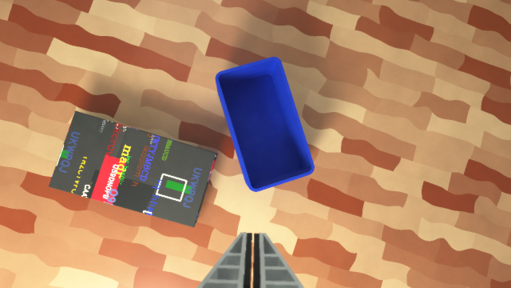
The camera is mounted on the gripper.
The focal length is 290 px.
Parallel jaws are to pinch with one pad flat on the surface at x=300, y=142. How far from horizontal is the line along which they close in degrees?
approximately 1°
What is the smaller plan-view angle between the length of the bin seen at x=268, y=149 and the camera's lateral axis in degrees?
approximately 73°
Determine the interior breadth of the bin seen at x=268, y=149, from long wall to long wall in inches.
approximately 2.9 inches
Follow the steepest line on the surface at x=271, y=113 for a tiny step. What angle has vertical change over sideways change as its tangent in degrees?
approximately 0°
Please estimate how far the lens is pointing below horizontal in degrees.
approximately 84°
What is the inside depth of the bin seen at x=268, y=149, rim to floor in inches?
approximately 2.3 inches
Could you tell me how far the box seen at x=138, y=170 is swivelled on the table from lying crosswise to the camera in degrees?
approximately 17°
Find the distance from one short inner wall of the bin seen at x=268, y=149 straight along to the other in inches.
approximately 5.5 inches
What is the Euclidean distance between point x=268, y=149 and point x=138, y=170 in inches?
approximately 6.6 inches
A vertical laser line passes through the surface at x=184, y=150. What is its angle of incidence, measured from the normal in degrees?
approximately 0°
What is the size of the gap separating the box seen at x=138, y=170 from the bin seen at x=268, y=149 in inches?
approximately 0.9 inches
